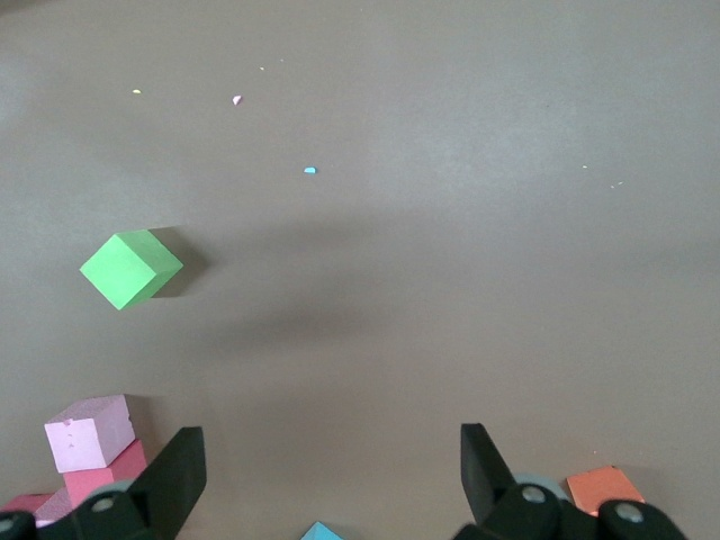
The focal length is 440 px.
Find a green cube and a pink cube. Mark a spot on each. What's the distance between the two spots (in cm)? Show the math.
Green cube: pixel (133, 264), depth ≈ 44.2 cm
Pink cube: pixel (59, 500), depth ≈ 54.7 cm
Offset across the image ≈ 33.2 cm
Depth offset = 54.7 - 44.2 = 10.5 cm
Total distance = √(offset across the image² + depth offset²) = √(33.2² + 10.5²) = 34.8 cm
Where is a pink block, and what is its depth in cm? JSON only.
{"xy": [91, 432], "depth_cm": 48.3}
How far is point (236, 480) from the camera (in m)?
0.550
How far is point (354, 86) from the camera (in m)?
0.453
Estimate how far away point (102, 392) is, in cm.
54.1
